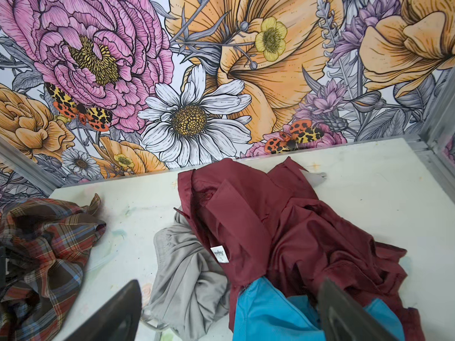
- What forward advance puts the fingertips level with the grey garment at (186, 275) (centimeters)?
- Roughly 15.0 cm ahead of the tips.
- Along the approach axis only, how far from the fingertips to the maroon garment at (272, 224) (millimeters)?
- 172 mm more.
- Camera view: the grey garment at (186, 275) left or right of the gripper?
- It's left for the grey garment at (186, 275).
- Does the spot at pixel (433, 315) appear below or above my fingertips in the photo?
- In the photo, the spot at pixel (433, 315) is below the fingertips.
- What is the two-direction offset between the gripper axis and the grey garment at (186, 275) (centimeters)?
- In the tool frame, pointing the fingers straight at the grey garment at (186, 275) calls for a shift of 6.7 cm to the left and 17.7 cm down.
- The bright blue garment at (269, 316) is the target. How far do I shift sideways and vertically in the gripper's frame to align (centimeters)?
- Move the gripper 4.5 cm to the right and 13.0 cm down.
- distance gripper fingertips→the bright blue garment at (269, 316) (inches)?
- Close to 5.9 in.
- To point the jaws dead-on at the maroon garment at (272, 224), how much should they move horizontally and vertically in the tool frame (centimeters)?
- The sideways and vertical offset from the gripper's axis to the maroon garment at (272, 224) is 6.8 cm to the right and 10.1 cm down.
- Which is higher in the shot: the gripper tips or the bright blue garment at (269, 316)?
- The gripper tips are higher in the shot.
